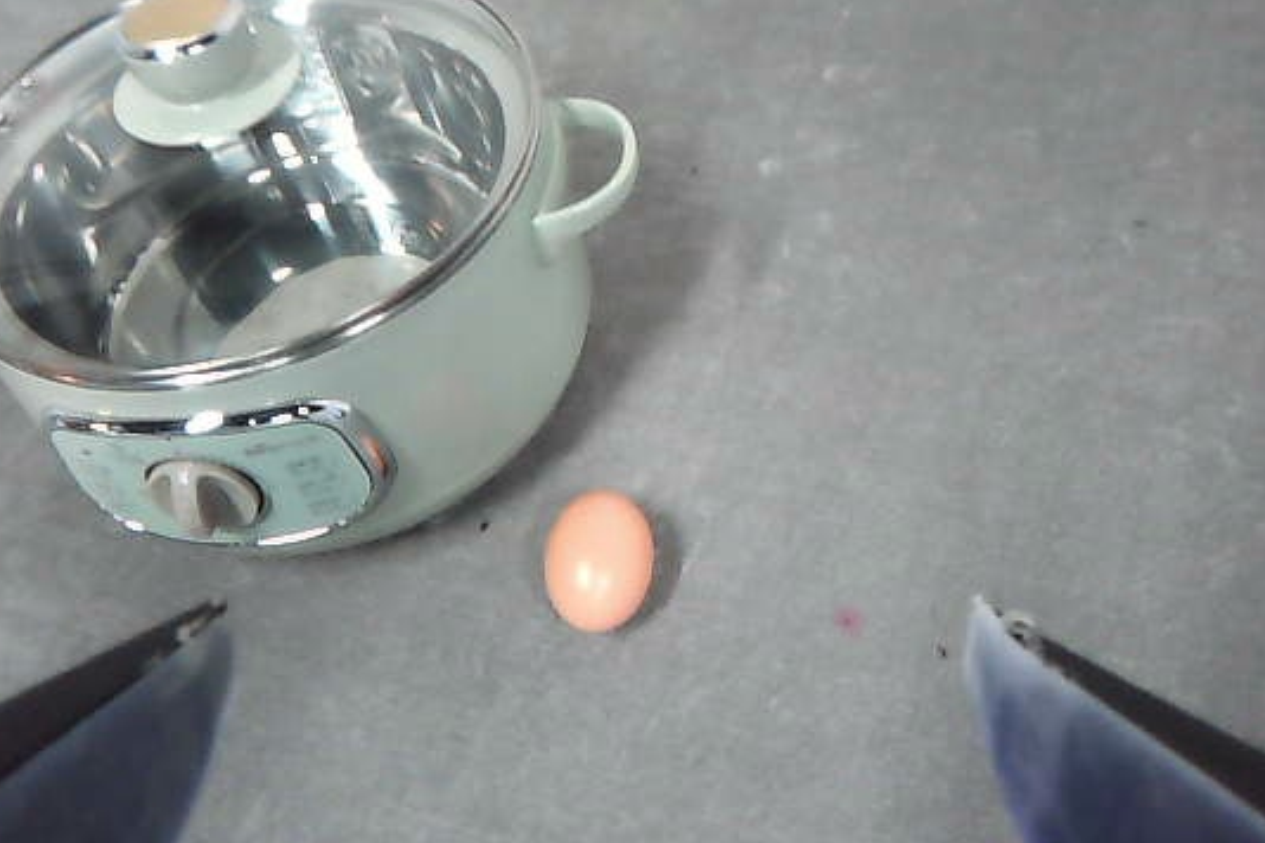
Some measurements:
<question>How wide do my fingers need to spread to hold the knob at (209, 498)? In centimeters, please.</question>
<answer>3.5</answer>
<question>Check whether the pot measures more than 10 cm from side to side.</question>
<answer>yes</answer>
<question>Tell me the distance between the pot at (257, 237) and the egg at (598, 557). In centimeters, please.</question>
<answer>24.7</answer>
